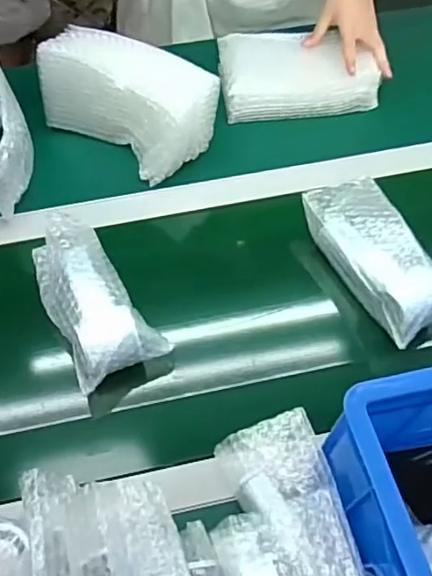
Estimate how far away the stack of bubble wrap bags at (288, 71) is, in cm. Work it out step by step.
Edges: (220, 84), (380, 71)
Actual size ≈ 22.6 cm
Size in the image = √((380 − 220)² + (84 − 71)²) = 161 px
Focal length ≈ 570 px
Depth = focal length × actual size ÷ size in the image = 570 × 22.6 ÷ 161 = 80.0 cm
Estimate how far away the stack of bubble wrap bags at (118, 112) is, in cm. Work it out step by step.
Edges: (36, 51), (212, 139)
Actual size ≈ 25.0 cm
Size in the image = √((212 − 36)² + (139 − 51)²) = 197 px
Depth = focal length × actual size ÷ size in the image = 570 × 25.0 ÷ 197 = 72.3 cm
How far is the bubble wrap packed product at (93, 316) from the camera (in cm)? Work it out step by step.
Edges: (50, 216), (127, 367)
Actual size ≈ 18.2 cm
Size in the image = √((127 − 50)² + (367 − 216)²) = 169 px
Depth = focal length × actual size ÷ size in the image = 570 × 18.2 ÷ 169 = 61.4 cm
